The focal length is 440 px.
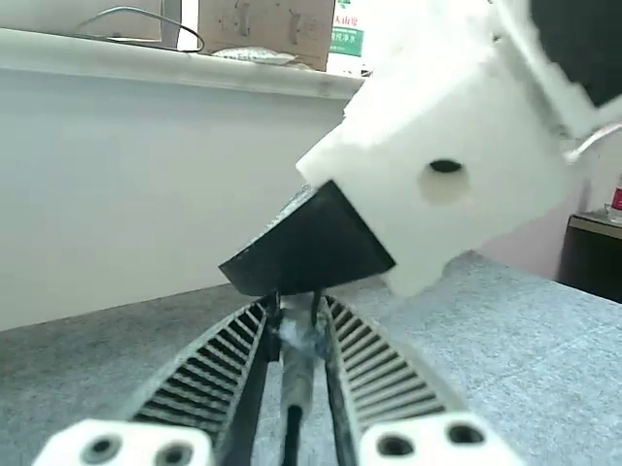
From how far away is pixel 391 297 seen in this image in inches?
22.28

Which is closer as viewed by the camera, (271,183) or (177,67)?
(177,67)

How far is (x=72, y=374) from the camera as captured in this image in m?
0.36

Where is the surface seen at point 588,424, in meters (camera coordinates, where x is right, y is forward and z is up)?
(0.217, 0.342, -0.149)

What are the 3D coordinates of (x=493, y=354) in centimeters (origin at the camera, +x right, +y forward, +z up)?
(18.3, 44.2, -12.2)

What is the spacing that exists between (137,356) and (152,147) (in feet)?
0.70

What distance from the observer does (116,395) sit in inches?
13.21

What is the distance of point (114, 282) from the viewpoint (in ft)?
1.56

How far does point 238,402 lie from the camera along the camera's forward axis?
0.288 feet

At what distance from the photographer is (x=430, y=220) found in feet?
0.36

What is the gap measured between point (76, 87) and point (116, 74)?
46 millimetres

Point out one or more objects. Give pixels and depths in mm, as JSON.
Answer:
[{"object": "plug", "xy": [298, 358], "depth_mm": 118}]

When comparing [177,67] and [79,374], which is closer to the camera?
[79,374]

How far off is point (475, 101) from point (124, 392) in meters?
0.34

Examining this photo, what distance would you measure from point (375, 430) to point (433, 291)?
541mm

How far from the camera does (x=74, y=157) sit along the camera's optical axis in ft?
1.38

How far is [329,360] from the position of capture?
0.10 m

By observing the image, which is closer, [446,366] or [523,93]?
[523,93]
